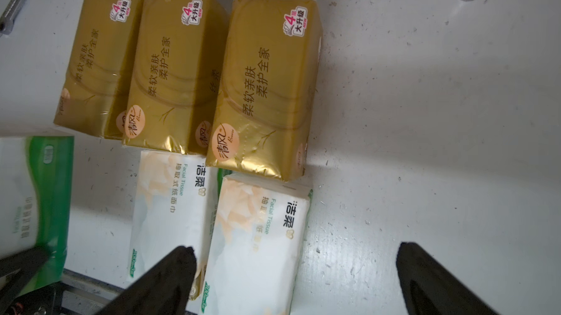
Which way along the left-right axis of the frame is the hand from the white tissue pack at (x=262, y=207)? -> Right.
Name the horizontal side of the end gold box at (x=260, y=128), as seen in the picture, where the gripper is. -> Right.
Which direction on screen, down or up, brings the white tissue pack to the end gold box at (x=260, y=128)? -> Up.
